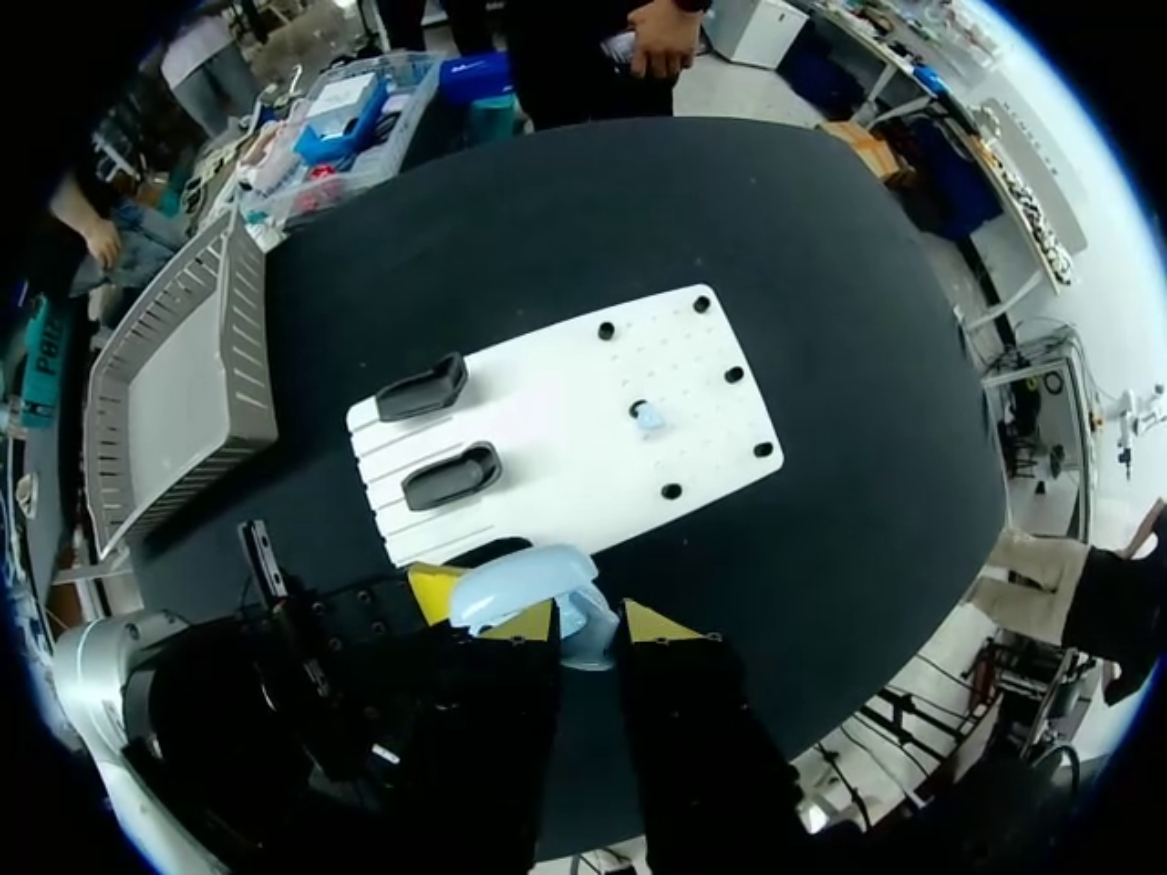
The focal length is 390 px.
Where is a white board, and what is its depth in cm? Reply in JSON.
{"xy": [549, 396], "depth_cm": 25.9}
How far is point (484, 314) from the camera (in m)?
0.267
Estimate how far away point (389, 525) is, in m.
0.242
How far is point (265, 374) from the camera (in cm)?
23.4
